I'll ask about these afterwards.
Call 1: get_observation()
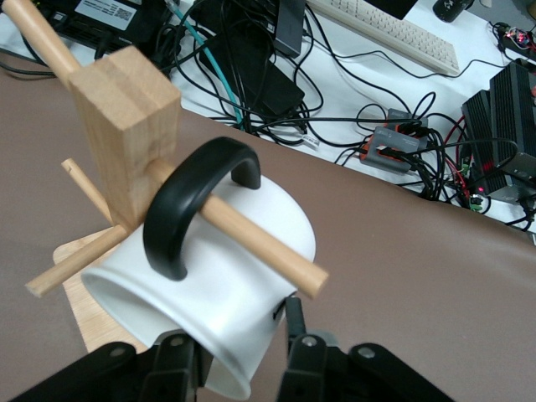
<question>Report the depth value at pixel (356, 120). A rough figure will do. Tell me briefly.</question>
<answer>Around 56 cm.</answer>
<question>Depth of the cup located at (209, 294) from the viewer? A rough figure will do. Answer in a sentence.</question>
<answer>That's 13 cm.</answer>
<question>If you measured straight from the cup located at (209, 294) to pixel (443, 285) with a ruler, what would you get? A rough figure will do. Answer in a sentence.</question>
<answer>It comes to 53 cm.</answer>
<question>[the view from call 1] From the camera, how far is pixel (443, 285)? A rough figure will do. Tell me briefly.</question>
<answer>About 54 cm from the camera.</answer>
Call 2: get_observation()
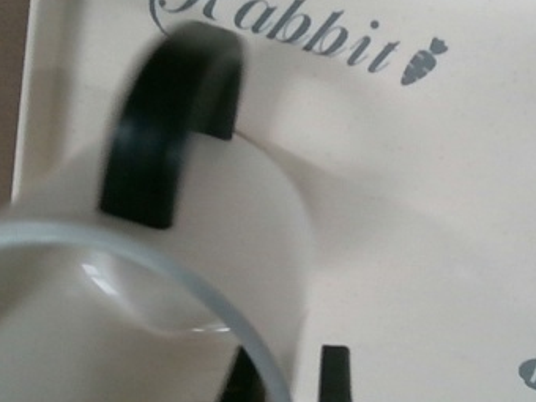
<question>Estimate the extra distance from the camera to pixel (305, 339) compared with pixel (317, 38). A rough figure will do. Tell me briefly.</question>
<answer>5 cm farther.</answer>
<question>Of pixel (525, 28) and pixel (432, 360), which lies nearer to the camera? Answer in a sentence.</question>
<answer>The closer one is pixel (525, 28).</answer>
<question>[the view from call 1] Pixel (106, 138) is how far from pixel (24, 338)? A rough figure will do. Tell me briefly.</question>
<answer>Best guess: 35 cm.</answer>
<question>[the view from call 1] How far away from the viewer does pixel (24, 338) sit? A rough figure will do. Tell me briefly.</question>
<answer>34 cm from the camera.</answer>
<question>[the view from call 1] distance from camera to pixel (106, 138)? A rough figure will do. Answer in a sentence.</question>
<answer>The camera is 11 cm from pixel (106, 138).</answer>
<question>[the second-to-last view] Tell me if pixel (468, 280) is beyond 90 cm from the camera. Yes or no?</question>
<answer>no</answer>
